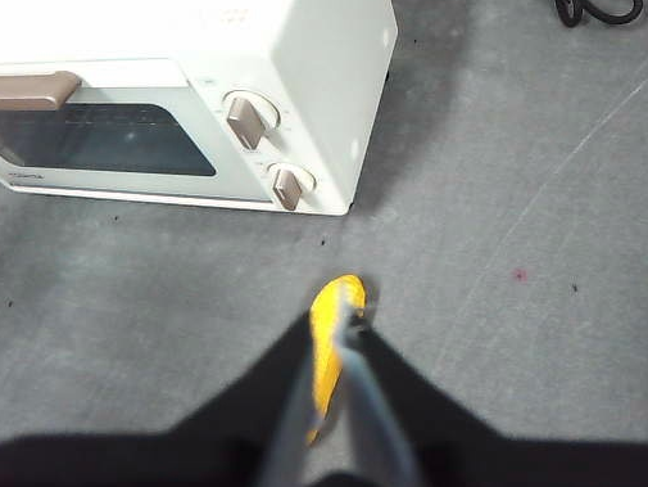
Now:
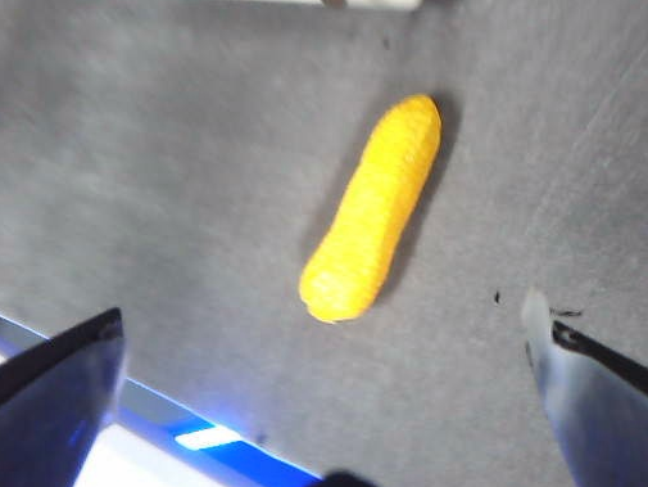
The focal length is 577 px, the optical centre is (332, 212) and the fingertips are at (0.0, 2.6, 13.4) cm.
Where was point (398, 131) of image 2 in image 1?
[332, 301]
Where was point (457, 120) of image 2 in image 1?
[377, 295]
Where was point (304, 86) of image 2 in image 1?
[260, 273]
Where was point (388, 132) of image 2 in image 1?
[324, 303]
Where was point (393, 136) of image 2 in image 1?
[328, 305]
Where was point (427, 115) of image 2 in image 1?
[355, 287]
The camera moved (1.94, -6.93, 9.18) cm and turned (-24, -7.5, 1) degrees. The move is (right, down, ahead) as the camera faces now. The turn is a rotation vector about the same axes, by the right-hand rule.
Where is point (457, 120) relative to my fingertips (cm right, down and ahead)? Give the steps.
In image 1: (377, 295)
Lens distortion: small
With the camera's turn undone = (377, 295) rotated by (24, 7.5, -1) degrees = (457, 46)
Disparity in y = 46 - 120 = -74 px
Pixels from centre = 46 - 212 = -166 px
Depth = (focal length × move down - pixels from centre × move ahead) / disparity = (577 × (-6.93) - (-166) × 9.18) / (-74) = (-3998.61 - (-1523.88)) / (-74) = -2474.73 / (-74) = 33.4 cm
Right of the camera = (x - centre x) × depth / focal length = (457 - 332) × 33.4 / 577 = 7.2 cm
Down from the camera = (y - centre y) × depth / focal length = (120 - 212) × 33.4 / 577 = -5.3 cm
Offset = (right, down, depth) - fingertips = (7.2, -5.3, 33.4) - (0.0, 2.6, 13.4) = (7.2, -7.9, 20.0) cm
Is that point where the fingertips would close? no
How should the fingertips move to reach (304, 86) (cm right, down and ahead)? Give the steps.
In image 1: (260, 273)
Lens distortion: small
With the camera's turn undone = (260, 273) rotated by (24, 7.5, -1) degrees = (334, 26)
Disparity in y = 26 - 86 = -60 px
Pixels from centre = 26 - 212 = -186 px
Depth = (focal length × move down - pixels from centre × move ahead) / disparity = (577 × (-6.93) - (-186) × 9.18) / (-60) = (-3998.61 - (-1707.48)) / (-60) = -2291.13 / (-60) = 38.2 cm
Right of the camera = (x - centre x) × depth / focal length = (304 - 332) × 38.2 / 577 = -1.9 cm
Down from the camera = (y - centre y) × depth / focal length = (86 - 212) × 38.2 / 577 = -8.3 cm
Offset = (right, down, depth) - fingertips = (-1.9, -8.3, 38.2) - (0.0, 2.6, 13.4) = (-1.9, -10.9, 24.8) cm
Is that point where the fingertips would close? no
